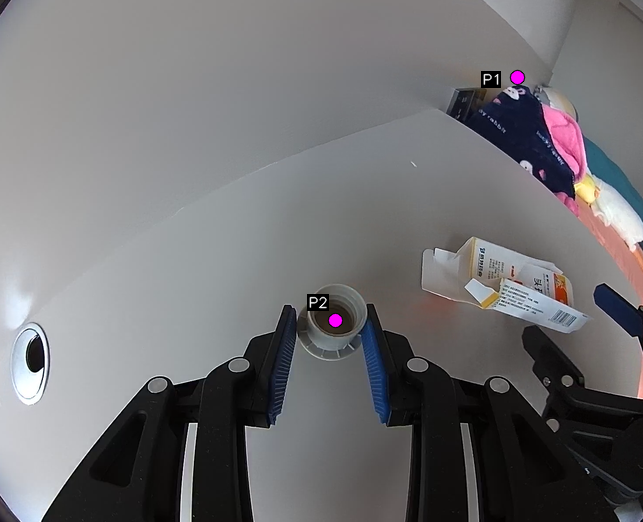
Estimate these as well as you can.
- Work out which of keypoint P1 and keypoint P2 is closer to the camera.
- Keypoint P2.
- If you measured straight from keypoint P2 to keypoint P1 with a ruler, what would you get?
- About 39.5 inches.
